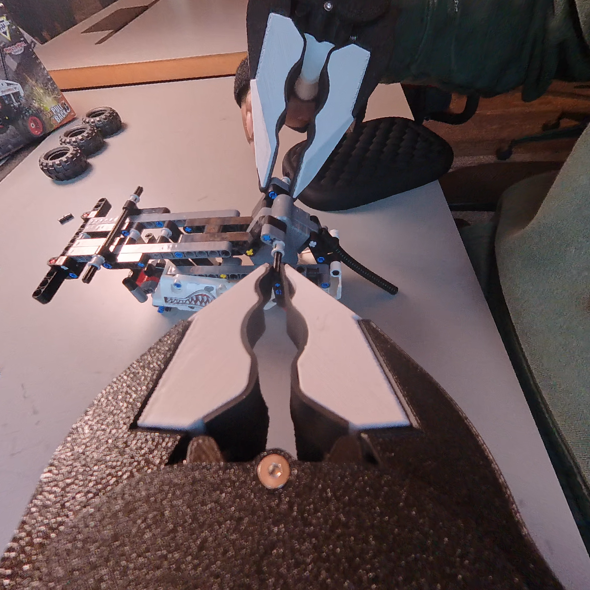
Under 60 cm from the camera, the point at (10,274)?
Yes
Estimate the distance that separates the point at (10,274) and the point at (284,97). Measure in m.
0.321
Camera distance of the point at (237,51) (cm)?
50.5
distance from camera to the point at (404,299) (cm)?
22.9
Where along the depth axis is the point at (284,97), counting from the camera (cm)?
17.3
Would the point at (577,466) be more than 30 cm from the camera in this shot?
No
